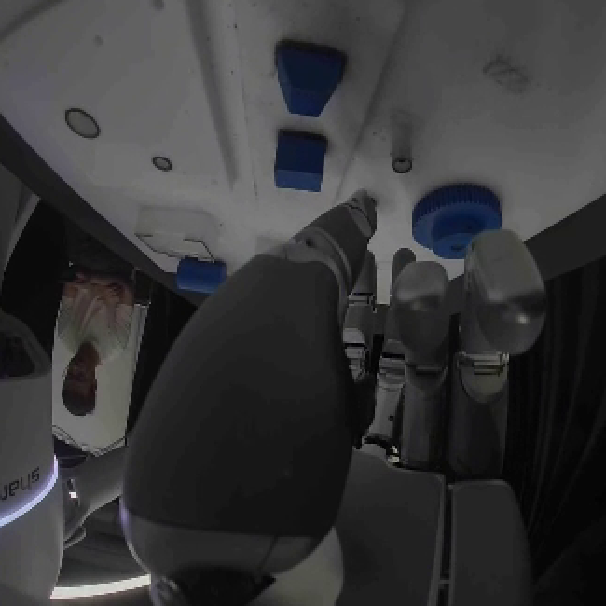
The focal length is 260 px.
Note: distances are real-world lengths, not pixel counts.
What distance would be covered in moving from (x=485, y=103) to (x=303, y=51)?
0.252 ft

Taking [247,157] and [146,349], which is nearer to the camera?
[247,157]

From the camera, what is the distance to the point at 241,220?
20.6cm

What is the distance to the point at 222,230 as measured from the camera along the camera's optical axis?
227 mm

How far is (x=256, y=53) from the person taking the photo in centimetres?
7.2

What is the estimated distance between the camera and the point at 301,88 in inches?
2.62

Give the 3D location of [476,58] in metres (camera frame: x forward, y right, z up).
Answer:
(0.063, 0.063, 0.072)

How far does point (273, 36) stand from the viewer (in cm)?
6.6

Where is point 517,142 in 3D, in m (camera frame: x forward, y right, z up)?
(0.087, 0.103, 0.062)

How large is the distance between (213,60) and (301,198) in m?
0.08

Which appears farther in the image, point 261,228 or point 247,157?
point 261,228

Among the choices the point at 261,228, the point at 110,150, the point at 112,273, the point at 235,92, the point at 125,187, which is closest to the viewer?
the point at 235,92

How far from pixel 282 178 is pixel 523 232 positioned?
178 millimetres

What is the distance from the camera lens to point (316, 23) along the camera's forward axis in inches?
2.40

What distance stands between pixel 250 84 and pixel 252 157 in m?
0.04

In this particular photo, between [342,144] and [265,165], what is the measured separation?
0.140 ft

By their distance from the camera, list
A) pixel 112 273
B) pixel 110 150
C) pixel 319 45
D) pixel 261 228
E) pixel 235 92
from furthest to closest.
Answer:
pixel 112 273, pixel 261 228, pixel 110 150, pixel 235 92, pixel 319 45

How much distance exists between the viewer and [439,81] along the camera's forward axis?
0.250 feet

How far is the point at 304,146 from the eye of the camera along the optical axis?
0.10 metres

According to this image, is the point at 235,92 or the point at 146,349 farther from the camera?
the point at 146,349

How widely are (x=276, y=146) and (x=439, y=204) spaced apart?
3.69 inches

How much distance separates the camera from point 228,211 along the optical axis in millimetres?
194

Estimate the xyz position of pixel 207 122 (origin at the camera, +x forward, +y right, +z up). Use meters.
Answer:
(0.103, -0.045, 0.067)
